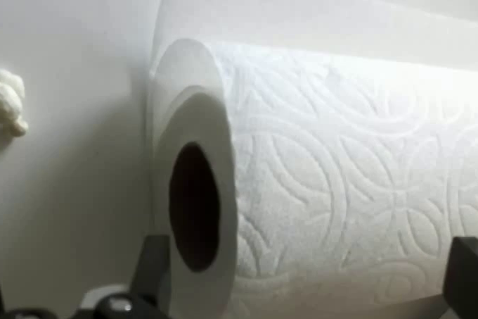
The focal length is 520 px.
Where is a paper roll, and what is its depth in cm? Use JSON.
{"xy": [337, 160], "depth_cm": 17.0}
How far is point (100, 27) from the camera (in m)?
0.201
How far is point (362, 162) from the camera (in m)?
0.175
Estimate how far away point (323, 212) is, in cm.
16.7
